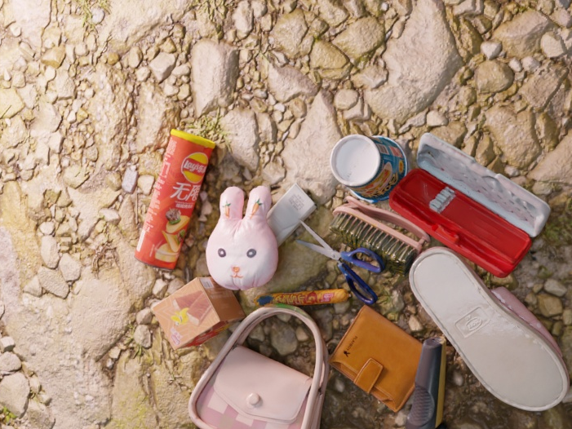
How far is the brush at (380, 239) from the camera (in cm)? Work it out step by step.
Opposite edges: (334, 208), (416, 257)
Physical size parallel to the image plane ≈ 13.7 cm
Size in pixels = sqrt((416 - 334)^2 + (257 - 208)^2) = 96 px
Focal length ≈ 750 px
Depth = focal length * physical size / size in pixels = 750 * 13.7 / 96 = 107.0 cm
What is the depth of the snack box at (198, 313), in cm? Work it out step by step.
Opposite edges: (164, 336), (234, 293)
Physical size parallel to the image plane ≈ 12.7 cm
Size in pixels = sqrt((234 - 164)^2 + (336 - 293)^2) = 82 px
Depth = focal length * physical size / size in pixels = 750 * 12.7 / 82 = 116.2 cm
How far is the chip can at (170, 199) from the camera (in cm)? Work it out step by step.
Opposite edges: (194, 134), (153, 266)
Physical size parallel to the image plane ≈ 21.7 cm
Size in pixels = sqrt((194 - 153)^2 + (266 - 134)^2) = 138 px
Depth = focal length * physical size / size in pixels = 750 * 21.7 / 138 = 117.9 cm
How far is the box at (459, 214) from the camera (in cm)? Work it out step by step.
Opposite edges: (408, 172), (530, 247)
Physical size parallel to the image plane ≈ 19.3 cm
Size in pixels = sqrt((530 - 408)^2 + (247 - 172)^2) = 143 px
Depth = focal length * physical size / size in pixels = 750 * 19.3 / 143 = 101.2 cm
